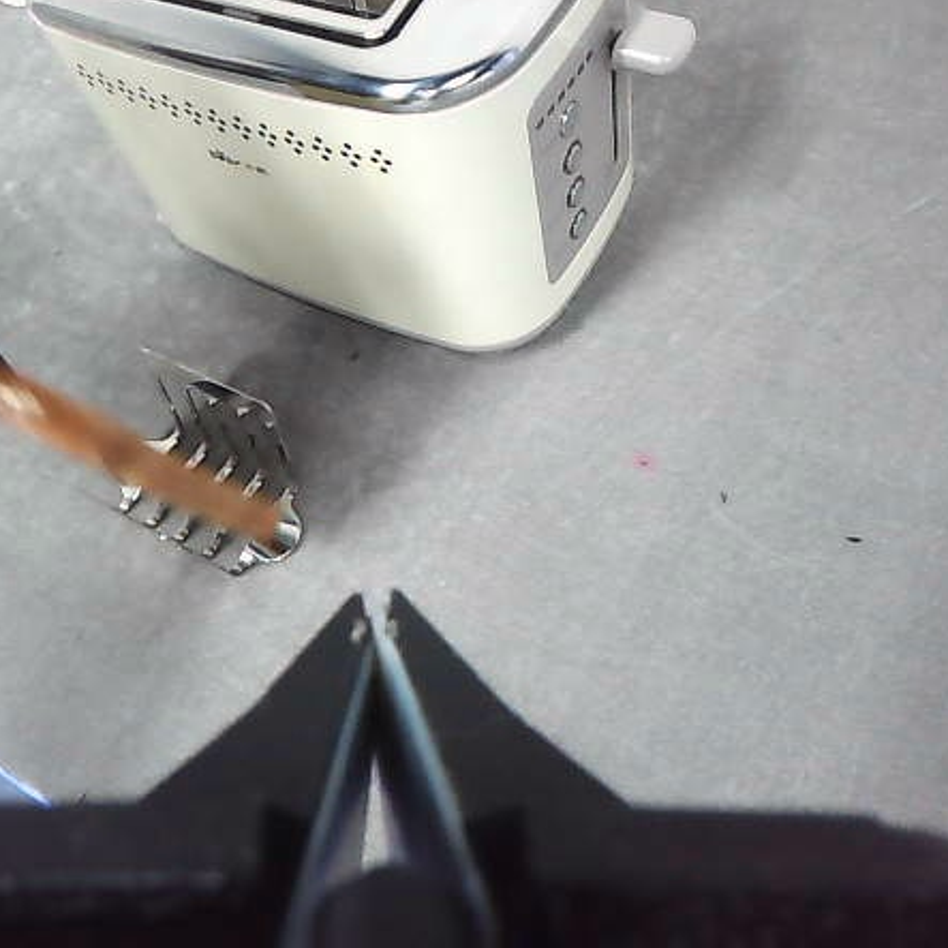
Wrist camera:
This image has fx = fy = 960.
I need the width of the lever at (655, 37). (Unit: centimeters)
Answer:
2.8 centimeters
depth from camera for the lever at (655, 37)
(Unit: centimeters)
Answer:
The lever at (655, 37) sits about 37.4 centimeters away.
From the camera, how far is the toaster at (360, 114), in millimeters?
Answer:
The camera is 346 millimeters from the toaster at (360, 114).
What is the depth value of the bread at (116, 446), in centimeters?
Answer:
I'd estimate 35.0 centimeters.
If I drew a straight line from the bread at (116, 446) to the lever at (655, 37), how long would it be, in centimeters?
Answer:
Straight line: 25.7 centimeters.
